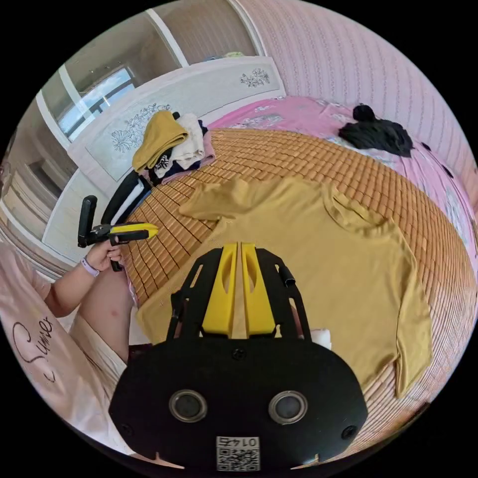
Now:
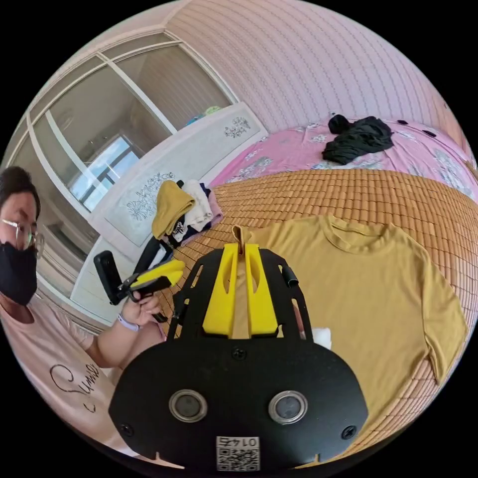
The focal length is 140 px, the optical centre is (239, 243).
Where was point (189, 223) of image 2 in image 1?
[175, 158]
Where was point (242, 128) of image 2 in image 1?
[260, 80]
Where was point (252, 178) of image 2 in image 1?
[257, 128]
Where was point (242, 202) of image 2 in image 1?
[240, 149]
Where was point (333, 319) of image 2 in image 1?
[315, 292]
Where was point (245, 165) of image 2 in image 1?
[253, 115]
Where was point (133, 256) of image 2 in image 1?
[108, 191]
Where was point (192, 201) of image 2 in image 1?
[185, 135]
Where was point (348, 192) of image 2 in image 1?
[355, 174]
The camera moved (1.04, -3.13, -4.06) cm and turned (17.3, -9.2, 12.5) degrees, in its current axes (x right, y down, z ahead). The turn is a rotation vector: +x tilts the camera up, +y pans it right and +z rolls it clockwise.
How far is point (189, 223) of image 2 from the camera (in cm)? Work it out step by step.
Same point in image 1: (175, 158)
Lens distortion: too large to triangulate
Depth by eye ≈ 55.6 cm
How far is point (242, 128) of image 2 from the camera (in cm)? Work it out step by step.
Same point in image 1: (260, 80)
Lens distortion: too large to triangulate
Depth by eye ≈ 111.5 cm
